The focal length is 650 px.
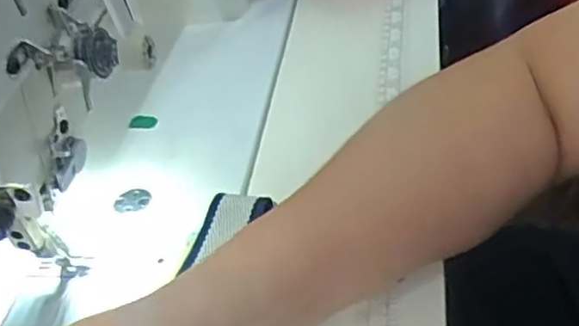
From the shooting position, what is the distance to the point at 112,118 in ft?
1.533

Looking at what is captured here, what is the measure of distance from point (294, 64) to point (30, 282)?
22.9 cm

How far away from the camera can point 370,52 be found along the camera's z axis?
20.24 inches

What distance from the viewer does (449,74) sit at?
0.334m

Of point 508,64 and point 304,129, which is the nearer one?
point 508,64

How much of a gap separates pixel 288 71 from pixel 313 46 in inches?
1.10

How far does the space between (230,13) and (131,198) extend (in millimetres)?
239

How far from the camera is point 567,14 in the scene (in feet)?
1.089

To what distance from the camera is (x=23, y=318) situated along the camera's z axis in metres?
0.361

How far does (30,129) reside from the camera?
0.303m

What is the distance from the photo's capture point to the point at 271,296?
0.263 meters

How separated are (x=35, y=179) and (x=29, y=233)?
1.64 inches

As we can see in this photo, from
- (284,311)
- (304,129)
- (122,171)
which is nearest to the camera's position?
(284,311)

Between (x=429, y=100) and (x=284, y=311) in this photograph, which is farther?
(x=429, y=100)

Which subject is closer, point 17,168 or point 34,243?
point 17,168

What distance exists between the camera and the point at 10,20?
0.268 m

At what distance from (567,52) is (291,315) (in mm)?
187

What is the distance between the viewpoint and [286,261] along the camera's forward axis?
0.275 m

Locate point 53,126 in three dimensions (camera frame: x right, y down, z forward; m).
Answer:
(-0.112, -0.017, 0.320)

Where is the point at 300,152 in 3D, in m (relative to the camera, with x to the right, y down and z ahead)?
(0.010, -0.009, 0.542)

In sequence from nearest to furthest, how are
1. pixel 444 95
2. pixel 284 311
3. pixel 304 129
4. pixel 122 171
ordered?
pixel 284 311
pixel 444 95
pixel 122 171
pixel 304 129

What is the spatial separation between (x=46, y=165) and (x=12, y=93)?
0.056m

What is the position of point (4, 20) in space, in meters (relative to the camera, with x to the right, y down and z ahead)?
(-0.112, -0.056, 0.266)
